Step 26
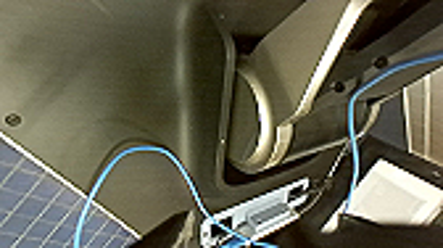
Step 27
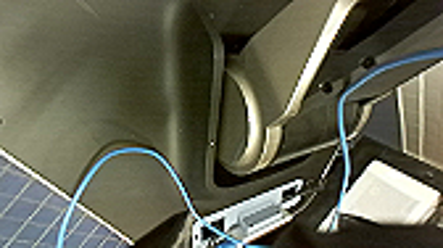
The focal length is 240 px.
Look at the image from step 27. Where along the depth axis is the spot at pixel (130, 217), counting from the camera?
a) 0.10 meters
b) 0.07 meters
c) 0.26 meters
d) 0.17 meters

c) 0.26 meters

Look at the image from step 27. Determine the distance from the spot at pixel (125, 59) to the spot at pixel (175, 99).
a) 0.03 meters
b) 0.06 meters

b) 0.06 meters

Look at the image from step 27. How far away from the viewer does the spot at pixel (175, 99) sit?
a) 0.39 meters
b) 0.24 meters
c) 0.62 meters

b) 0.24 meters

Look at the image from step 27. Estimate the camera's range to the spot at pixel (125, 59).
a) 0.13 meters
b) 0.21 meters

b) 0.21 meters

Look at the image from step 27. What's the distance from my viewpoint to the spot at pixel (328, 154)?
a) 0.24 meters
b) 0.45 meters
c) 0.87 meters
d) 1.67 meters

b) 0.45 meters

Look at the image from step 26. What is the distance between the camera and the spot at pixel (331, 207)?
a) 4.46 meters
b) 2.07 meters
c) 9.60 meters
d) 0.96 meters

d) 0.96 meters

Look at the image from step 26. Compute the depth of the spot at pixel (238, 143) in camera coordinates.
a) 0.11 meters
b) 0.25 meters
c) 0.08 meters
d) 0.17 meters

b) 0.25 meters

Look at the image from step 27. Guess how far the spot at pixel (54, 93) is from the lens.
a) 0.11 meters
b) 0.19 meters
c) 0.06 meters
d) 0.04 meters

b) 0.19 meters

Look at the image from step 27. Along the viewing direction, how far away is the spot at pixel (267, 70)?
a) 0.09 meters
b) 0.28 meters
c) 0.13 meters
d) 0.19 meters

d) 0.19 meters

